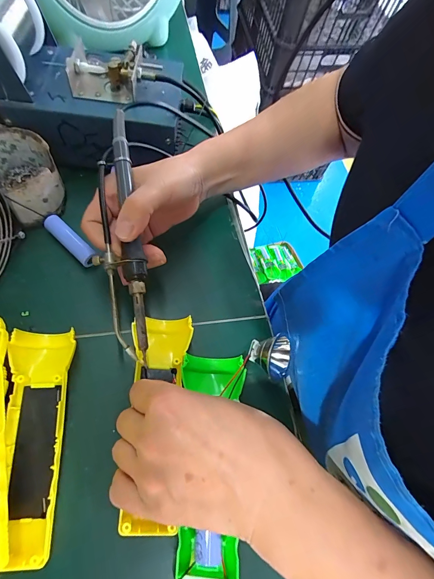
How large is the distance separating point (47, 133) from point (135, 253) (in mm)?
188

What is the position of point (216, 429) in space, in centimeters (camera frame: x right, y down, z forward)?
(-0.2, 7.6, 15.6)

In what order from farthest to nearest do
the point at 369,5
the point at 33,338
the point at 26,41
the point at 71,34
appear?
the point at 369,5
the point at 71,34
the point at 26,41
the point at 33,338

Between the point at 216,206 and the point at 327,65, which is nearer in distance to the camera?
the point at 216,206

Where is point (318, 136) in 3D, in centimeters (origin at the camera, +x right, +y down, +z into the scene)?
(10.3, -15.9, 33.6)

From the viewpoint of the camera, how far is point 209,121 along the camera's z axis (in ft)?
1.382

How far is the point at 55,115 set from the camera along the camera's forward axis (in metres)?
0.284

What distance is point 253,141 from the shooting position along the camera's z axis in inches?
12.13

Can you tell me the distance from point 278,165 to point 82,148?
0.215 meters

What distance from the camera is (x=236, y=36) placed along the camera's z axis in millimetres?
1429

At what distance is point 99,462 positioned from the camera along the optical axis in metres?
0.218

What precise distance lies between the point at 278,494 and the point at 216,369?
12.8 centimetres

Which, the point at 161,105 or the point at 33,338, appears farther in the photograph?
the point at 161,105

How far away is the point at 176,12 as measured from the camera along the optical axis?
0.479 m

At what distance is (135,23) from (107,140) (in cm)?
25.9

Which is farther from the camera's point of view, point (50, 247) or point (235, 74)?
point (235, 74)

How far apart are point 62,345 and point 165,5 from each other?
51.3cm

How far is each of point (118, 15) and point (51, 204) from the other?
41.6cm

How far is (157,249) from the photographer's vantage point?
0.801 feet

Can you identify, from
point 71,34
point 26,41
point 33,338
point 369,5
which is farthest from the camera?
point 369,5

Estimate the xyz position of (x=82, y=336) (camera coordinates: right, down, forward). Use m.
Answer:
(-0.126, 0.045, 0.257)

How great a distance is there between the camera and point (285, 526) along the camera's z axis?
0.452ft

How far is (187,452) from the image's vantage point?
0.501 feet
